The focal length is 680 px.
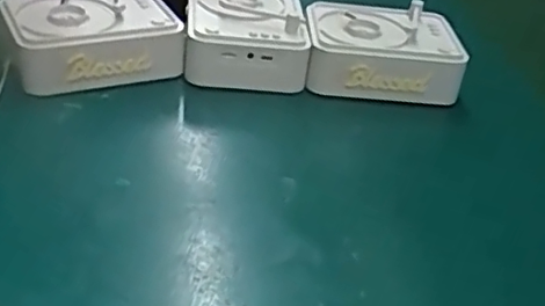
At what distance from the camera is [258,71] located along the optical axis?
1.778 feet

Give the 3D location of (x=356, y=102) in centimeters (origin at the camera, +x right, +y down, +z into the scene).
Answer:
(6.8, -4.0, 55.9)

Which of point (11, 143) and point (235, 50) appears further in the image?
point (235, 50)

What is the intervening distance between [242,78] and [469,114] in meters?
0.192

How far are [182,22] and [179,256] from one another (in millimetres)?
226

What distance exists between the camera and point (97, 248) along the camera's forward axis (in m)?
0.383

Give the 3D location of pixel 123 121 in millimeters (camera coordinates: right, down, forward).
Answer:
(-112, -23, 513)

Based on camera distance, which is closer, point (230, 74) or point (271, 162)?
point (271, 162)

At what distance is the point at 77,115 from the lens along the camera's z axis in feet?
1.661

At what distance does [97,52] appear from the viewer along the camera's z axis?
20.13 inches

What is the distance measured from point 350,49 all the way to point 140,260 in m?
0.260

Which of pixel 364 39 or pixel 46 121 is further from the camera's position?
pixel 364 39

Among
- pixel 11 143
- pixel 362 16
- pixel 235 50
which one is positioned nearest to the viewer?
pixel 11 143

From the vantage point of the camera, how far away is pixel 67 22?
0.532 m

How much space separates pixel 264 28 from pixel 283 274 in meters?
0.231

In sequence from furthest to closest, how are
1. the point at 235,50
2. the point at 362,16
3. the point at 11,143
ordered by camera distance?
the point at 362,16 → the point at 235,50 → the point at 11,143

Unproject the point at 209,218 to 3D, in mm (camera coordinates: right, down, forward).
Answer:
(-40, 41, 428)

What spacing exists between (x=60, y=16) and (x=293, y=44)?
18.0 centimetres

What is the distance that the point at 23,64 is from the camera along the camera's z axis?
50.5 centimetres

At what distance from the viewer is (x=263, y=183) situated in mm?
457

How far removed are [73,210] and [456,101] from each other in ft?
1.039

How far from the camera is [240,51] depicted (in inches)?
20.99

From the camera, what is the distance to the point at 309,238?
41.8 centimetres
